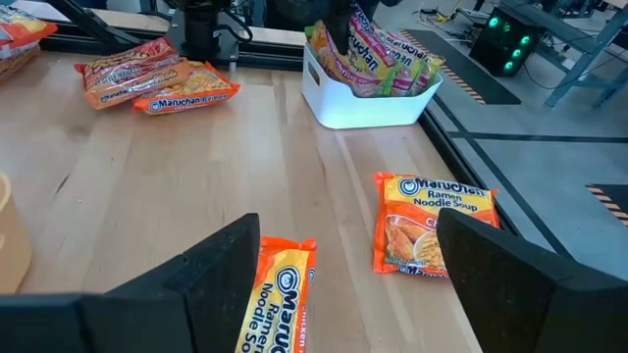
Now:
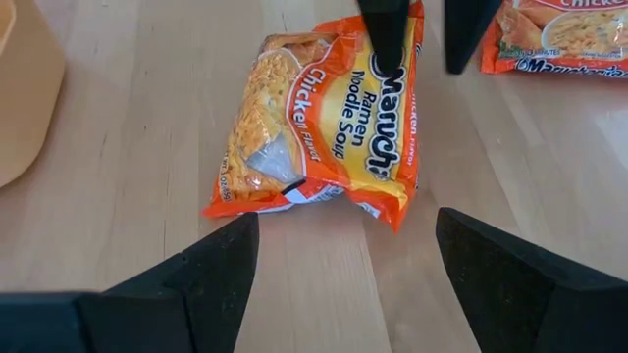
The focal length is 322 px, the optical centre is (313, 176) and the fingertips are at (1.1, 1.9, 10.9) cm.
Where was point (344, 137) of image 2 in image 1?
[249, 347]
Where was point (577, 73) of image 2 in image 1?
[440, 278]
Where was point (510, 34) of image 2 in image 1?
[392, 244]
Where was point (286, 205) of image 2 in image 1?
out of view
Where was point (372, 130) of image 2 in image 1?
[271, 341]
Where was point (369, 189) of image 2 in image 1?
out of view
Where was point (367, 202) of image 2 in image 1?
out of view
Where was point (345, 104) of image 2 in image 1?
[253, 317]
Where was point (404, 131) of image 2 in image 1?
[295, 344]
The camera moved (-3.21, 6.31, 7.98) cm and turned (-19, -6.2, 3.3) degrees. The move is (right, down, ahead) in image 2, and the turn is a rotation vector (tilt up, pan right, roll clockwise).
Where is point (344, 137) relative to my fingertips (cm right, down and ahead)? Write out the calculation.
In image 1: (249, 347)
Lens distortion: small
With the camera's turn undone = (249, 347) rotated by (19, 6.2, -3.3) degrees = (296, 227)
Disparity in y = 227 - 137 = 90 px
Pixels from centre = 227 - 176 = 51 px
Depth = (focal length * move down - pixels from centre * move ahead) / disparity = (322 * 6.31 - 51 * 7.98) / 90 = (2031.82 - 406.98) / 90 = 1624.84 / 90 = 18.1 cm
Right of the camera = (x - centre x) * depth / focal length = (344 - 313) * 18.1 / 322 = 1.7 cm
Down from the camera = (y - centre y) * depth / focal length = (137 - 176) * 18.1 / 322 = -2.2 cm
Offset = (right, down, depth) - fingertips = (1.7, -2.2, 18.1) - (1.1, 1.9, 10.9) = (0.6, -4.1, 7.2) cm
If I closed now, would that point be between the fingertips? no
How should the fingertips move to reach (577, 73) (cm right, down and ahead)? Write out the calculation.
In image 1: (440, 278)
Lens distortion: small
With the camera's turn undone = (440, 278) rotated by (19, 6.2, -3.3) degrees = (478, 162)
Disparity in x = 478 - 577 = -99 px
Pixels from centre = 478 - 313 = 165 px
Depth = (focal length * move right - pixels from centre * move ahead) / disparity = (322 * (-3.21) - 165 * 7.98) / (-99) = (-1033.62 - 1316.7) / (-99) = -2350.32 / (-99) = 23.7 cm
Right of the camera ~ 19.8 cm
Down from the camera ~ -7.7 cm
Offset = (right, down, depth) - fingertips = (19.8, -7.7, 23.7) - (1.1, 1.9, 10.9) = (18.7, -9.6, 12.8) cm
If I closed now, would that point be between the fingertips? no
